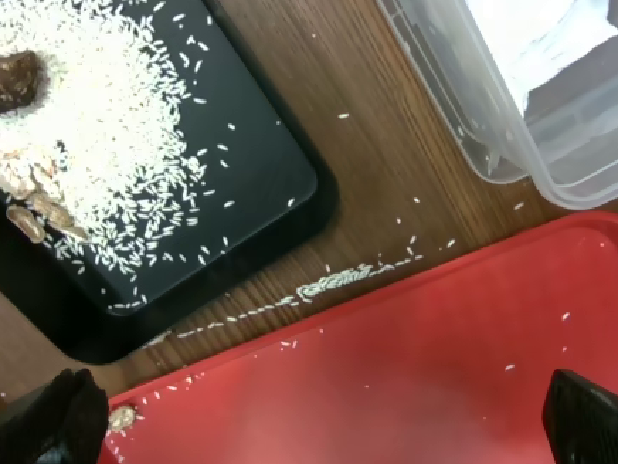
**Question:** am I lined up on the black tray located at [282, 172] to within 1 cm
**Answer:** No

**Question:** Determine if the end effector, advanced 10 cm along its pointing direction, would still be short of the black tray located at [282, 172].
**Answer:** Yes

